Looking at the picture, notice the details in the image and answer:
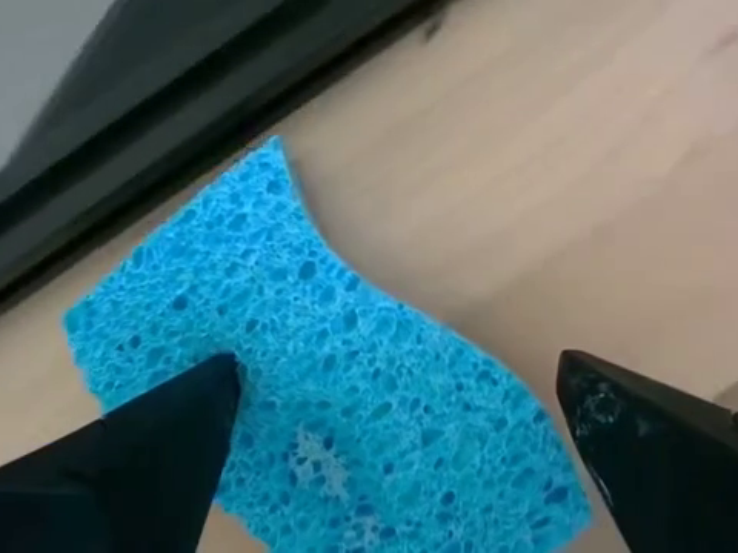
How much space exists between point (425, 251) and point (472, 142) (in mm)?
29

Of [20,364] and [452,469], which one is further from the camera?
[20,364]

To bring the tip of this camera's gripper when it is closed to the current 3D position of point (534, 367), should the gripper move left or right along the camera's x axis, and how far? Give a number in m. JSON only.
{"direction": "right", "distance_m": 0.034}

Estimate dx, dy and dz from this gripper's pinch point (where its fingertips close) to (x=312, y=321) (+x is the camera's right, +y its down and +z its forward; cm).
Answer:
(-1.8, -1.0, 0.0)

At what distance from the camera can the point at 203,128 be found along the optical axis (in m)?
0.113

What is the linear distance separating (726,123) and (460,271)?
0.228 ft

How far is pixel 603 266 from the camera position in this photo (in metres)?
0.119

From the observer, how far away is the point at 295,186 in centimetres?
11.7

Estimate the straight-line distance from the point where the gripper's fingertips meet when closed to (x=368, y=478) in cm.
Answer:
2.5

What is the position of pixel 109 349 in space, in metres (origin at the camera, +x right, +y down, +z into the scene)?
(-0.061, 0.017, 0.113)

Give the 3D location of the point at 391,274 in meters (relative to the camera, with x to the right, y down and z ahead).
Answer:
(0.005, -0.001, 0.123)

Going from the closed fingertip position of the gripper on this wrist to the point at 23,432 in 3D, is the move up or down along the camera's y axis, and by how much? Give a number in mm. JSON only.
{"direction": "down", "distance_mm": 22}

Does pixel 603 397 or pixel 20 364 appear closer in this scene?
pixel 603 397

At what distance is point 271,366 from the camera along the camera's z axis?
0.362 ft

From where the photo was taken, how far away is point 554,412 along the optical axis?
0.388 ft

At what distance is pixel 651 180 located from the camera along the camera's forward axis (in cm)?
11.9

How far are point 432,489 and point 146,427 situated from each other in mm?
64

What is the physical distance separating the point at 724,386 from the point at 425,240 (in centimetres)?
7.6

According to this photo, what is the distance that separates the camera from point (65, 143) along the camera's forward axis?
112mm

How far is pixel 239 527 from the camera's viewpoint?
0.406ft

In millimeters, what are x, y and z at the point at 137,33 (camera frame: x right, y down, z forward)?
(-59, -62, 124)

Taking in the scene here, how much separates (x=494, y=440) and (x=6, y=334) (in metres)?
0.128

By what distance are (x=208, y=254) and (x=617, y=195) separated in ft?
0.317

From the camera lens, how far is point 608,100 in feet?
0.394

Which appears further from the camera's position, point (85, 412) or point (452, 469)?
point (85, 412)
